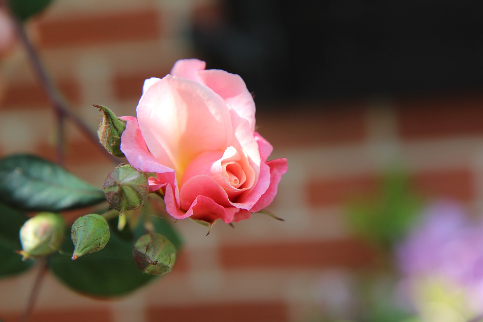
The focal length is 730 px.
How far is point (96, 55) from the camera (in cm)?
87.1
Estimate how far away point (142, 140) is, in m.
0.311
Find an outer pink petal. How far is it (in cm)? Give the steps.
Position in the image: (151, 165)
Endpoints: (122, 117), (184, 217)
Apparent span = √((184 - 122)² + (217 - 117)²) = 118 px
Actual span ≈ 4.9 cm
Distance = focal length × actual span / apparent span = 730 × 4.9 / 118 = 30.3 cm
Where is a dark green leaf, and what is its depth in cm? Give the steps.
Position in the image: (100, 270)
Endpoints: (50, 268), (154, 277)
Apparent span = √((154 - 50)² + (277 - 268)²) = 104 px
Actual span ≈ 5.7 cm
Distance = focal length × actual span / apparent span = 730 × 5.7 / 104 = 40.0 cm
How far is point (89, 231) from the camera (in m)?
0.311
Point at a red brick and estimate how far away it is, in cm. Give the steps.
Position in the image: (299, 254)
Endpoints: (221, 256), (373, 253)
Apparent span = √((373 - 221)² + (256 - 253)²) = 152 px
Actual span ≈ 18.7 cm
Distance = focal length × actual span / apparent span = 730 × 18.7 / 152 = 89.8 cm
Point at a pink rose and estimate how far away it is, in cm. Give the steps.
Position in the image: (202, 145)
Endpoints: (154, 78), (249, 214)
Apparent span = √((249 - 154)² + (214 - 78)²) = 166 px
Actual span ≈ 7.0 cm
Distance = focal length × actual span / apparent span = 730 × 7.0 / 166 = 30.8 cm
